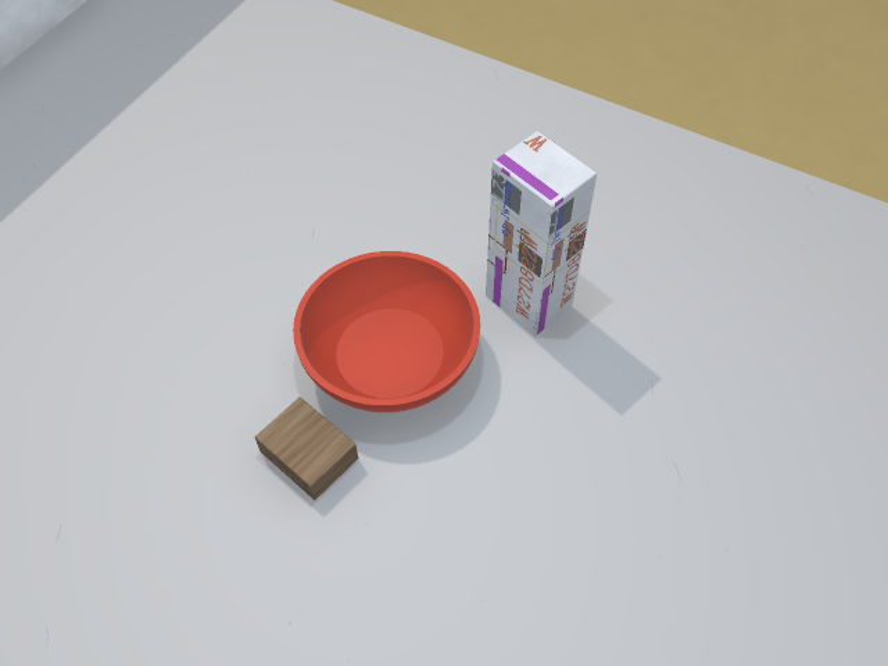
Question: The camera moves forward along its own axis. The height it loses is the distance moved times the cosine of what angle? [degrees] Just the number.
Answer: 34

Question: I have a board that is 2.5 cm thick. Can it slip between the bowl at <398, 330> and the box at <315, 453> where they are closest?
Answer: no

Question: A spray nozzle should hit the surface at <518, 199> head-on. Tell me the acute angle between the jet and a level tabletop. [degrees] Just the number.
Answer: 0

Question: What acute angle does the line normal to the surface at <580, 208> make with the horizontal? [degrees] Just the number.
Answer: 0

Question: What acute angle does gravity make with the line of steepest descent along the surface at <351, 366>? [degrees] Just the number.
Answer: 90

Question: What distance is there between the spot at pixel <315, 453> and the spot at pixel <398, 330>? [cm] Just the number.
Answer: 12.7

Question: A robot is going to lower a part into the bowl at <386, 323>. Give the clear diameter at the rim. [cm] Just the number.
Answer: 12.7

